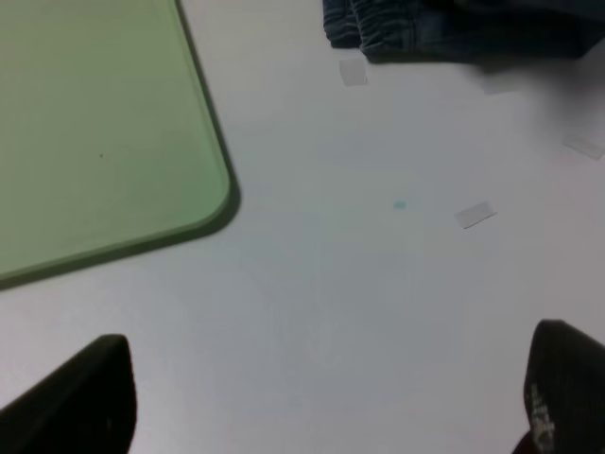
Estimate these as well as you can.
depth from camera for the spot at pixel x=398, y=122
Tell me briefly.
It's roughly 438 millimeters from the lens.
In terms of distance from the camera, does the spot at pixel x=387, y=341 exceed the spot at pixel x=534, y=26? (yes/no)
no
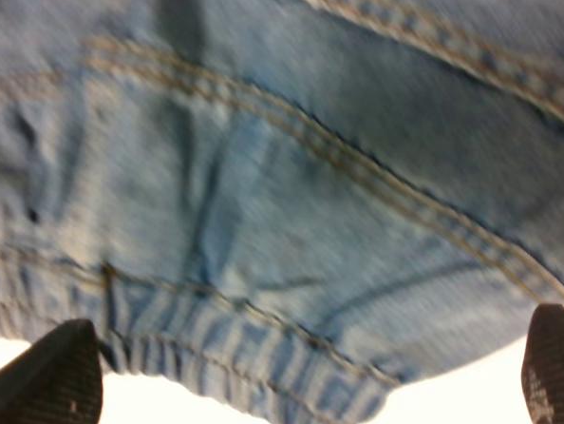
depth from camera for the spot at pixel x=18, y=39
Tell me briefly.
It's roughly 205 millimeters from the lens.
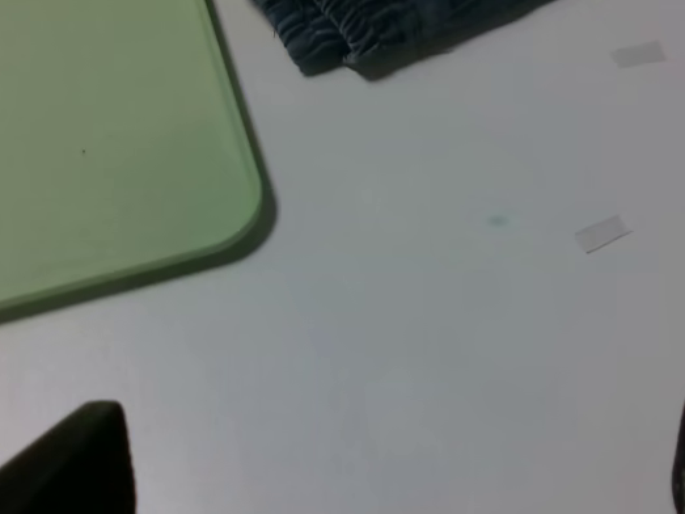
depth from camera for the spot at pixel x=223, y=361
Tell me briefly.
It's roughly 365 millimeters from the lens.
